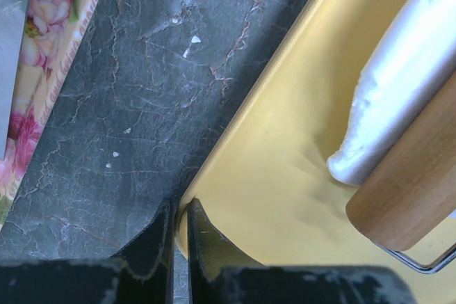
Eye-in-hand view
How far is the rolling pin from the end effector fingertips?
a: 0.021 meters b: 0.035 meters c: 0.096 meters d: 0.058 meters
Answer:
c
